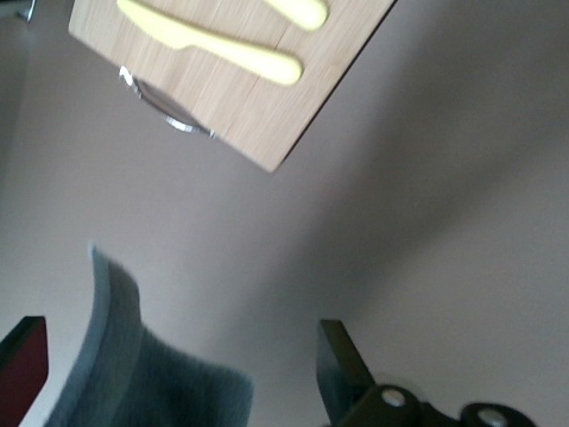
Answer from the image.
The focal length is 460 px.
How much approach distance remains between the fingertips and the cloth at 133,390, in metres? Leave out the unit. 0.017
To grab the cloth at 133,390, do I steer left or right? left
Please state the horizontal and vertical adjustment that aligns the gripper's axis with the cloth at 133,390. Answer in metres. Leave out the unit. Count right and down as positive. (-0.023, 0.035)
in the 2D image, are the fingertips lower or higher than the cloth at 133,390 higher
